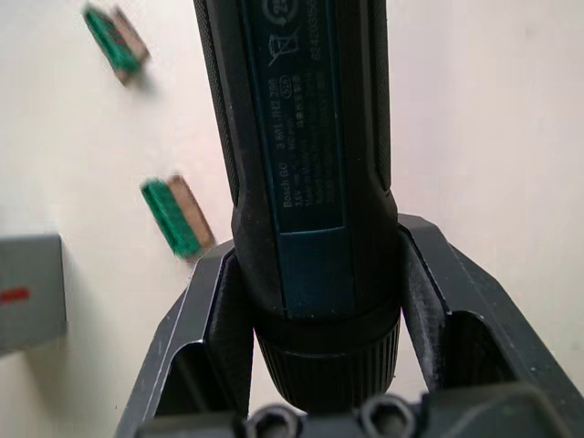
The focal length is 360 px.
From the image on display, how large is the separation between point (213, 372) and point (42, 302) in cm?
22.9

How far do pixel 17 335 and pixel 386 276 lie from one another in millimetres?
259

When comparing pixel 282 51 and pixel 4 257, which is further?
pixel 4 257

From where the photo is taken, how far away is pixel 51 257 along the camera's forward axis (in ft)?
0.772

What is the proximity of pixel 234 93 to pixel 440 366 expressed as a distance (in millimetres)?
61

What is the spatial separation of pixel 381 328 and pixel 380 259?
0.016m

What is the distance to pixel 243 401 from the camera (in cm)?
7.3

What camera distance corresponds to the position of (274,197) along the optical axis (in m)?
0.065

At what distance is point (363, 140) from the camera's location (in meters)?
0.063

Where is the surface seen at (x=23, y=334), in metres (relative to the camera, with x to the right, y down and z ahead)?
(-0.175, 0.077, 0.228)

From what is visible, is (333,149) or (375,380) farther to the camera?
(375,380)

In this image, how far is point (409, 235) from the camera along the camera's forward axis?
0.249 ft

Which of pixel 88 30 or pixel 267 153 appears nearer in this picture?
pixel 267 153

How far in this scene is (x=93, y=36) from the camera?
0.688 feet

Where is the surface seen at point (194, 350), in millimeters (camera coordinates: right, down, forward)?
(-17, 23, 61)

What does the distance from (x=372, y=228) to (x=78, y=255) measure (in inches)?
8.74

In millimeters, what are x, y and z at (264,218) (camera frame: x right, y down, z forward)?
(-5, 0, 67)

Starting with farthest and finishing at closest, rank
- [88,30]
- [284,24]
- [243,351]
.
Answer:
[88,30], [243,351], [284,24]

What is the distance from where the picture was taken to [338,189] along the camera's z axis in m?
0.064

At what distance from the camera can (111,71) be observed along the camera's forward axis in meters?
0.209

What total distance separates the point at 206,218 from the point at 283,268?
12.4 centimetres

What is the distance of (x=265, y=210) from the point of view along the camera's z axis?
2.61 inches

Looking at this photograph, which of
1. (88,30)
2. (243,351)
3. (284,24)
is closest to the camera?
(284,24)
